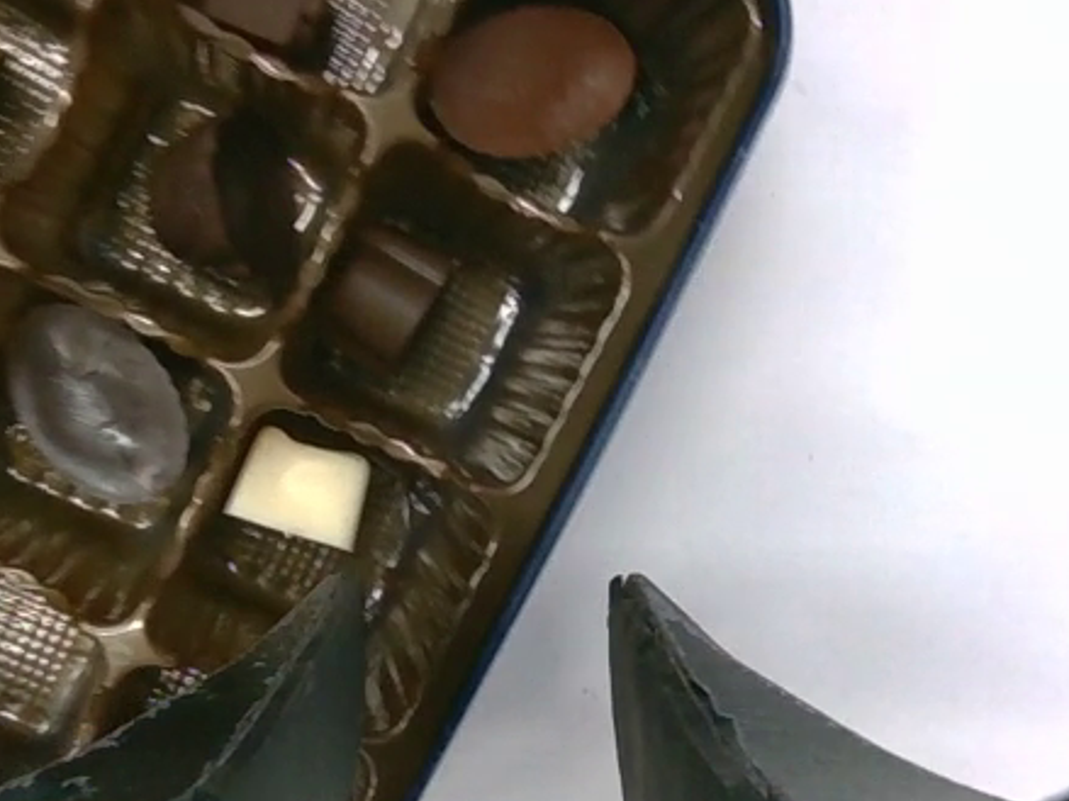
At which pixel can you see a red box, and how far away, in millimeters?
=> not in frame
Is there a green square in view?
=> nope
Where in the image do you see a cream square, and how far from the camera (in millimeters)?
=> [298, 485], 166 millimetres
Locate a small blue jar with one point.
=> not in the image
